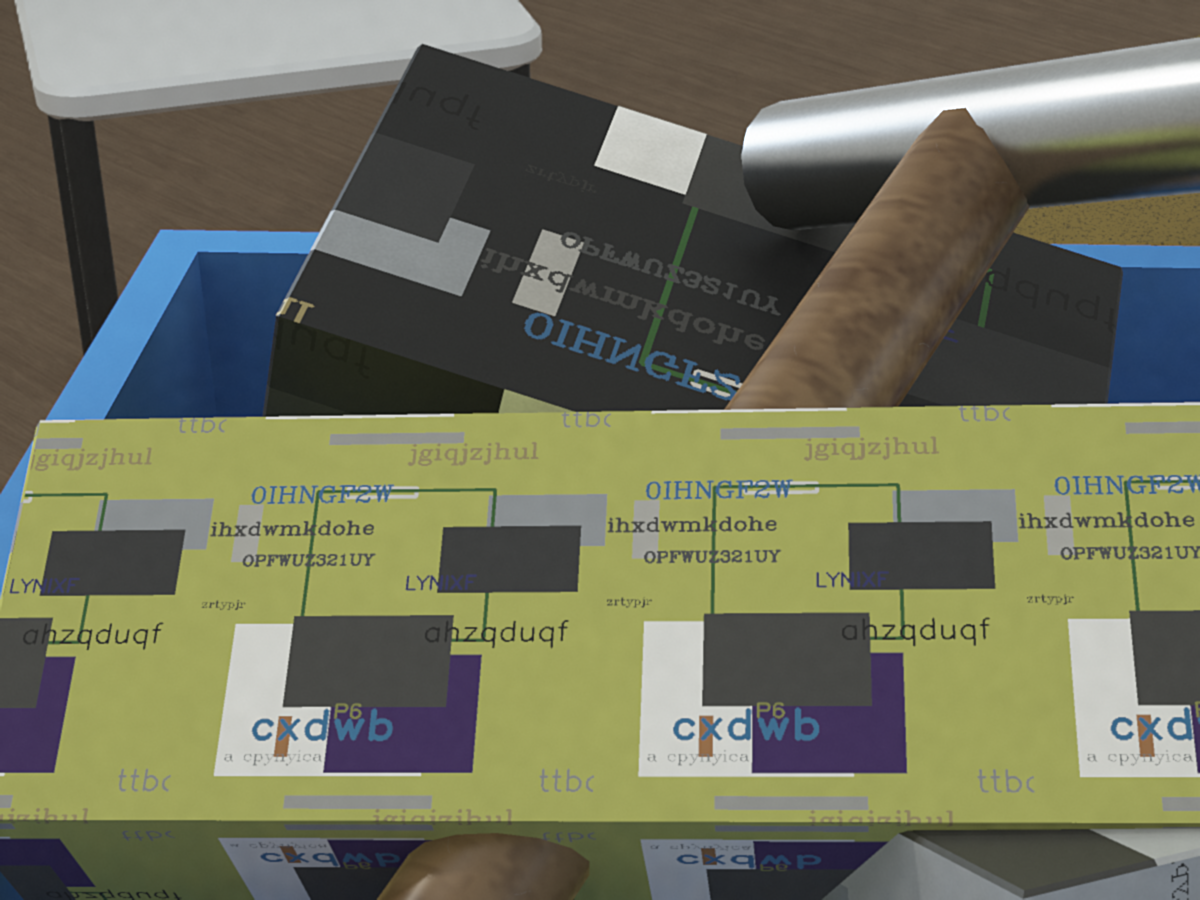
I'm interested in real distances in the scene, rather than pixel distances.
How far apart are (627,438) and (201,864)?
3.81 inches

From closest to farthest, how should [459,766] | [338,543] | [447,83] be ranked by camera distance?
[459,766]
[338,543]
[447,83]

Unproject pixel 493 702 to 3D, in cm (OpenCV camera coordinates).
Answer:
(-1.6, 3.9, 34.8)

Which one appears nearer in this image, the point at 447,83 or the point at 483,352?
the point at 483,352

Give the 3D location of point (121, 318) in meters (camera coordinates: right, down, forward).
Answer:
(-0.113, -0.031, 0.530)

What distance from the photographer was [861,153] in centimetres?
43.9

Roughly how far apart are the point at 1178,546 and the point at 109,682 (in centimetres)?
16.9

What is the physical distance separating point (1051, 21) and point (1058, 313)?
2.987m

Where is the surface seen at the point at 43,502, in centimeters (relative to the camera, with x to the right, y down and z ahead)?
(-9.3, 0.9, 37.5)

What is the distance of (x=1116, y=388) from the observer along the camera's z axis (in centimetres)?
56.1

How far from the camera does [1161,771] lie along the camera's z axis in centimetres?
33.1

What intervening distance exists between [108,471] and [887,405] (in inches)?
5.28

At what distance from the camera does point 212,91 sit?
1.896 metres

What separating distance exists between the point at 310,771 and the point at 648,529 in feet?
0.216

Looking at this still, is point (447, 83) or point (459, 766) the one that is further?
point (447, 83)

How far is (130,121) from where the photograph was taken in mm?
3059

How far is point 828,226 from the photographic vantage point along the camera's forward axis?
1.526 feet

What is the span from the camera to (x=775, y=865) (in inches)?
13.66

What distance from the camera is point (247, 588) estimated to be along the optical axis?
1.190ft

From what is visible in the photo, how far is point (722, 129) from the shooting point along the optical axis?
2.993 metres

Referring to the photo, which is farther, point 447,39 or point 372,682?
point 447,39

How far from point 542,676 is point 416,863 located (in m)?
0.034

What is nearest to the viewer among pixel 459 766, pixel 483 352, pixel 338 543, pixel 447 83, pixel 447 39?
pixel 459 766
